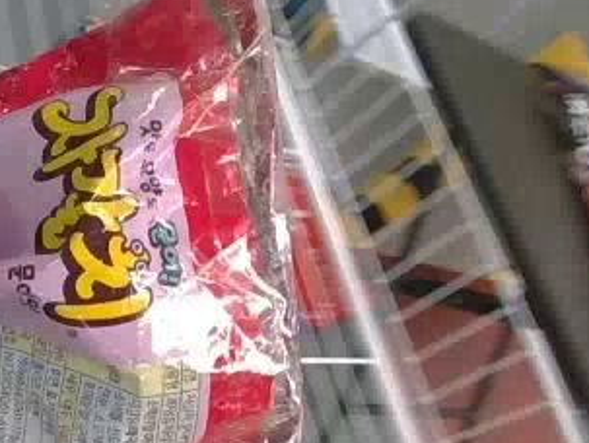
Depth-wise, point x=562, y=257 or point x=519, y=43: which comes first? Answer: Pretty sure it's point x=562, y=257.
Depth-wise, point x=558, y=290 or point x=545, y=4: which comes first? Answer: Pretty sure it's point x=558, y=290.
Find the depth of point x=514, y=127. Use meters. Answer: About 1.41 meters from the camera.
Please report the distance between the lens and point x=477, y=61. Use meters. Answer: Somewhere near 1.49 meters.
